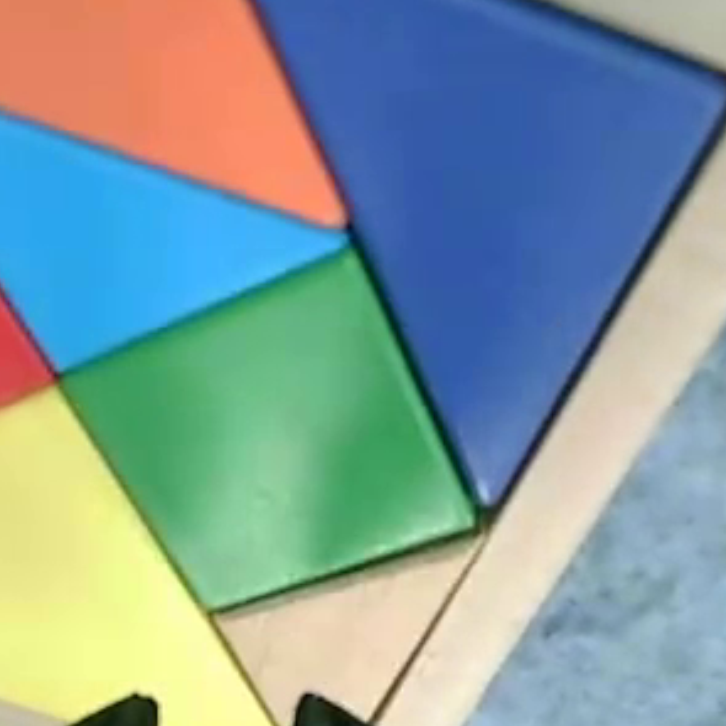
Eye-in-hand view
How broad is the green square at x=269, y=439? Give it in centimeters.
3.5 cm.
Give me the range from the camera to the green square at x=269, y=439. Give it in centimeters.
12.3 cm.
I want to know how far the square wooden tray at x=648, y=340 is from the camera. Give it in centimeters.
11.3 cm.
